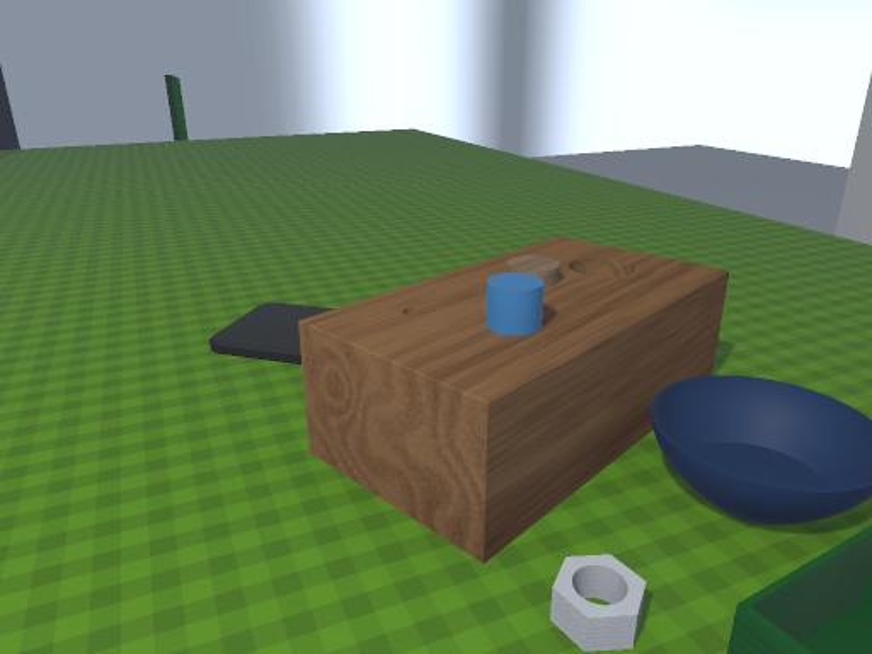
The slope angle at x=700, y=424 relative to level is 50 deg.
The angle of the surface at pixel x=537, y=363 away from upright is 89 deg.
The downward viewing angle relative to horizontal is 22 deg.
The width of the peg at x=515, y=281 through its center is 2.2 centimeters.
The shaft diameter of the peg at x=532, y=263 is 2.5 centimeters.
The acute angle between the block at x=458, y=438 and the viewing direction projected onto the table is 44 deg.
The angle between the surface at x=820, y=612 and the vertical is 0 deg.
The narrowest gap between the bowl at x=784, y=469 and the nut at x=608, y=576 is 4.8 centimeters.
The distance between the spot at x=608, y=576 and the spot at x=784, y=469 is 10.9 centimeters.
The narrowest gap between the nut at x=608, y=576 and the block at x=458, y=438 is 2.7 centimeters.
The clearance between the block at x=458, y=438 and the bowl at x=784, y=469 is 0.9 centimeters.
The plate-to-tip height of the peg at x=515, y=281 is 1.9 centimeters.
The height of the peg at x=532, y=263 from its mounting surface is 0.8 centimeters.
